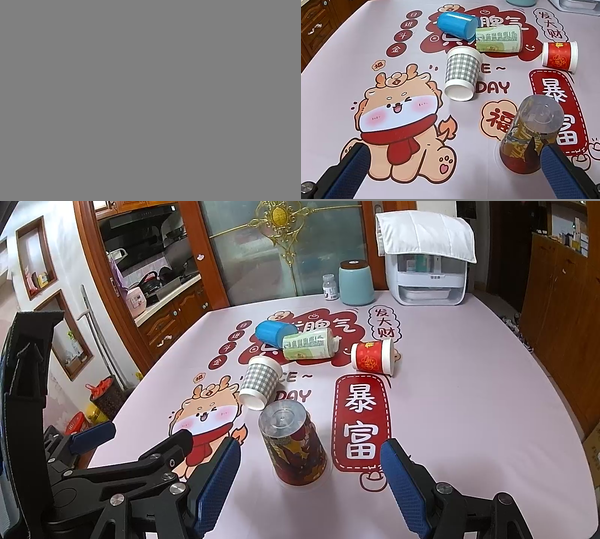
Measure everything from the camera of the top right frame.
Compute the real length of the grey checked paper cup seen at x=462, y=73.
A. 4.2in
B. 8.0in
A.
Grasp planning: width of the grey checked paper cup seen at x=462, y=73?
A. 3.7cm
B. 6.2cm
B.
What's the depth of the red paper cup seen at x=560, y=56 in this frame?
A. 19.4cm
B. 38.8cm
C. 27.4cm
B.
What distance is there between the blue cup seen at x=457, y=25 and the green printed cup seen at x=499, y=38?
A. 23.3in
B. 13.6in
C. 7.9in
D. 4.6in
D.
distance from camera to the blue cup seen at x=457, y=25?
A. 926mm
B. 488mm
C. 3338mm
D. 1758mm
B.
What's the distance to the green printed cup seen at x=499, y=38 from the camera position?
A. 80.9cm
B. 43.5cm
B.
